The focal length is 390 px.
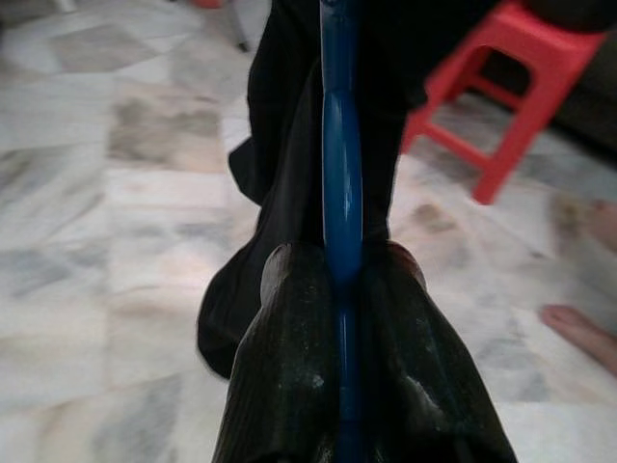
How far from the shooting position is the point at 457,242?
1.024 meters

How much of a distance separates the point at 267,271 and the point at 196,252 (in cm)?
84.7

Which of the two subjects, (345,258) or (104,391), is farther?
(104,391)

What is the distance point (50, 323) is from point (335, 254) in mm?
900

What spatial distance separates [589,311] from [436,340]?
1.150 m

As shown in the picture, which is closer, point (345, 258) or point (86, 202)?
point (345, 258)

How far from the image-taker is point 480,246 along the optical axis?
1030 millimetres

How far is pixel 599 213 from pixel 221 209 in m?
0.949

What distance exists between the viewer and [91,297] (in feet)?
2.679

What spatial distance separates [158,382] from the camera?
75.1 cm

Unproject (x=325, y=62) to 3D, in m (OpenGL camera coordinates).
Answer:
(0.003, 0.042, -0.096)

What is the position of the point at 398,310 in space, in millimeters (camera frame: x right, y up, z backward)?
(14, -13, -66)

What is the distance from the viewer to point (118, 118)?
104.7 centimetres

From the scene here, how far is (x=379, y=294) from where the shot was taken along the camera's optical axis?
72 mm

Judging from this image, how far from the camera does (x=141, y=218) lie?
0.914m

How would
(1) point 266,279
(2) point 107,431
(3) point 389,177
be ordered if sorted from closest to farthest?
(1) point 266,279
(3) point 389,177
(2) point 107,431

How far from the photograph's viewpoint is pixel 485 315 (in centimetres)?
92.7

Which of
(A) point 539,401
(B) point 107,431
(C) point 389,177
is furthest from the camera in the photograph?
(A) point 539,401

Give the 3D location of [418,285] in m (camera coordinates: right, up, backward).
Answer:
(0.020, -0.010, -0.074)

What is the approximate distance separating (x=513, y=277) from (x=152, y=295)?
0.870 meters

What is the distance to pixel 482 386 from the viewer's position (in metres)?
0.061

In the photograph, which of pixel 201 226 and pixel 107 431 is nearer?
pixel 107 431

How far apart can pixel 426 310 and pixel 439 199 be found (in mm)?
1083
